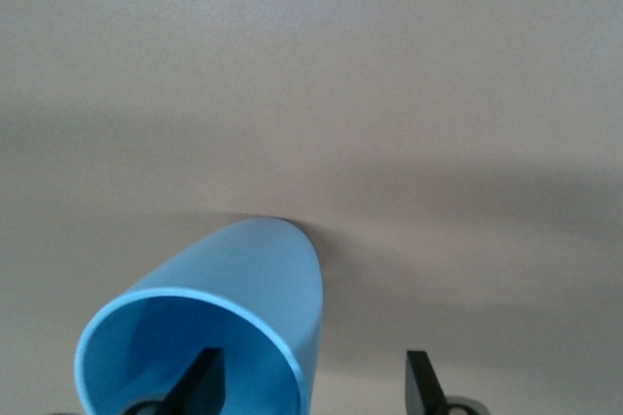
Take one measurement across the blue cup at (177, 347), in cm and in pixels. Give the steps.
Real size: about 7.7 cm
Endpoints: (77, 347), (318, 347)
Apparent size = 318 - 77 = 241 px
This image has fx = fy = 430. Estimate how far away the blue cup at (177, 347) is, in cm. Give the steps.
Depth = focal length * real size / apparent size = 430 * 7.7 / 241 = 13.7 cm
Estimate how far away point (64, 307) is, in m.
0.25
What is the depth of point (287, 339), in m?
0.13
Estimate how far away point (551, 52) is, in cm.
19.1
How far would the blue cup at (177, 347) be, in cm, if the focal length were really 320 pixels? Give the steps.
Depth = focal length * real size / apparent size = 320 * 7.7 / 241 = 10.2 cm
